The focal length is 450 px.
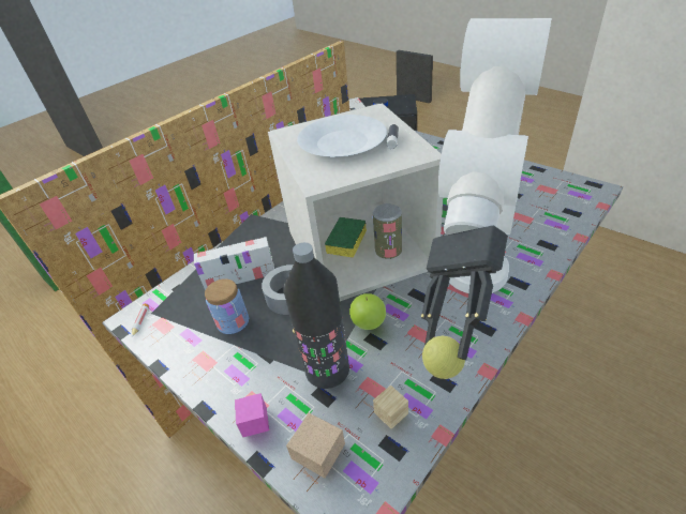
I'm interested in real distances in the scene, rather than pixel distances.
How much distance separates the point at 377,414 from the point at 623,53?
1.900 meters

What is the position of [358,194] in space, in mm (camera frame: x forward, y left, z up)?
(1225, -42, 171)

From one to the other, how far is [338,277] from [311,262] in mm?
376

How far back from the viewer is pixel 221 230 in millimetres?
1497

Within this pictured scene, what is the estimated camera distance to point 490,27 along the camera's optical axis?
66.2 centimetres

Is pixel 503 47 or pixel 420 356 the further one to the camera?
pixel 420 356

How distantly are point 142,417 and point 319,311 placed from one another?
141.4 cm

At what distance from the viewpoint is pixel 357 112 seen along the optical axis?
3.478 feet

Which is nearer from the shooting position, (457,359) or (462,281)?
(457,359)

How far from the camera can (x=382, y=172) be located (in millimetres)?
850

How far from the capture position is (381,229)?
1.024 meters

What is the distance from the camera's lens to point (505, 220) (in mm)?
854

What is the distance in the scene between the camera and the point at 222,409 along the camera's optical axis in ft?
2.744

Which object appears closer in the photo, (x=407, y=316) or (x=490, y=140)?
(x=490, y=140)

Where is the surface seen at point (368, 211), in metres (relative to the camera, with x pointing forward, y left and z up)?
(1.236, -0.069, 0.125)

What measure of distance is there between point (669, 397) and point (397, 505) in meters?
1.447

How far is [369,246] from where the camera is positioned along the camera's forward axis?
1124 millimetres

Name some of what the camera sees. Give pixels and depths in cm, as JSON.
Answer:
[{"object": "jar", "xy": [226, 306], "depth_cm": 91.2}, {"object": "block", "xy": [251, 414], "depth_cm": 76.9}, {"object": "bottle", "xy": [316, 319], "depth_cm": 71.7}, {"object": "box", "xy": [316, 444], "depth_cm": 71.8}]
